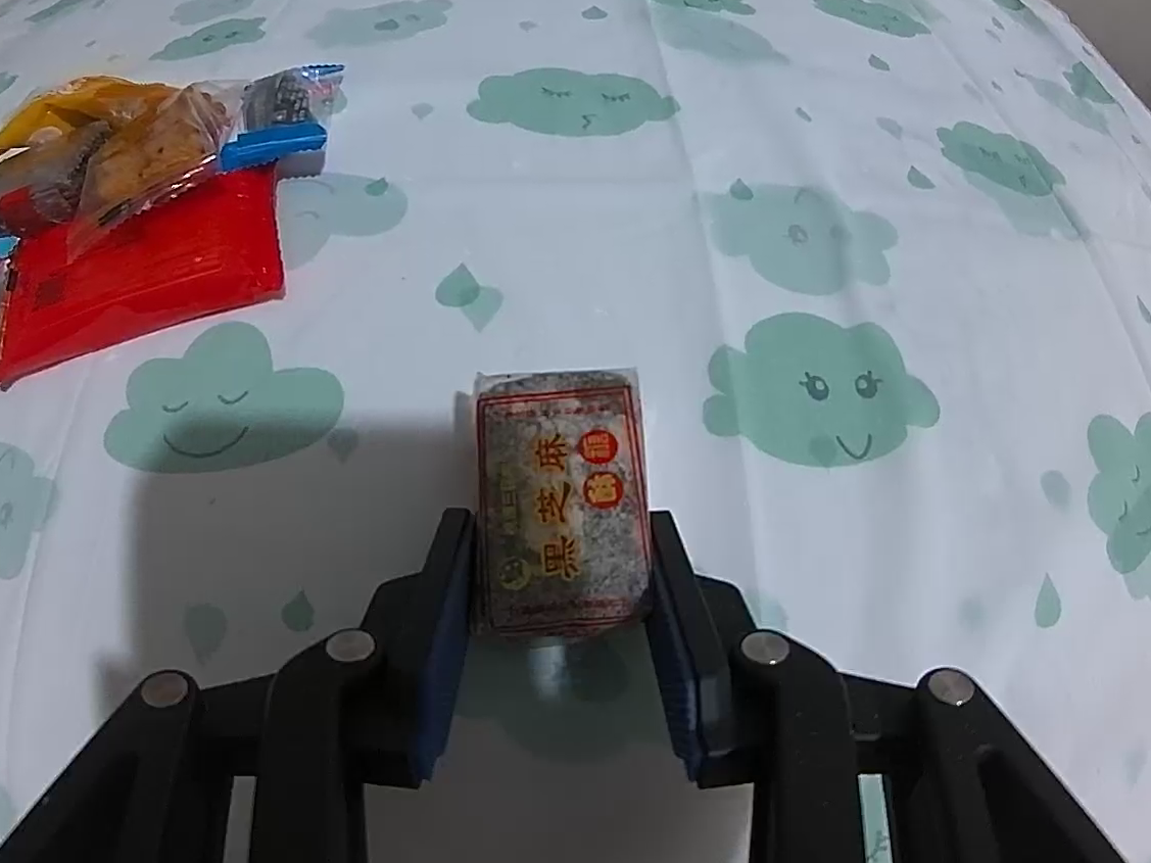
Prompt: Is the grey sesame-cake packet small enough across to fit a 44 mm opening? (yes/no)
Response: Yes

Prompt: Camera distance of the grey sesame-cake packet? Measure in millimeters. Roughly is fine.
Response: 104

